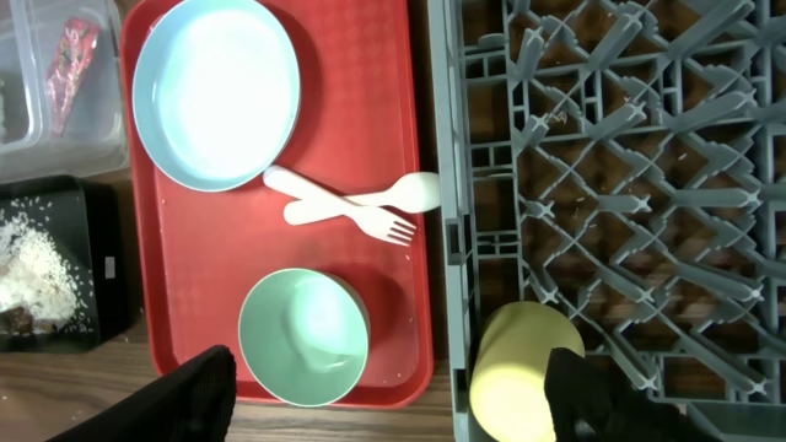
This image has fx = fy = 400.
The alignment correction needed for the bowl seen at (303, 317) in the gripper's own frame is 8.3 cm left and 17.0 cm down.
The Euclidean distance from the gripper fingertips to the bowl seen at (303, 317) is 30.1 cm.
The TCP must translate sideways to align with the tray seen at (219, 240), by 17.4 cm left.
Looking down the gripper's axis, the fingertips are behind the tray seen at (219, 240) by 28.5 cm.
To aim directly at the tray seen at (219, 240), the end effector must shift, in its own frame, down.
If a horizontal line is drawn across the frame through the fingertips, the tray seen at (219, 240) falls above it.
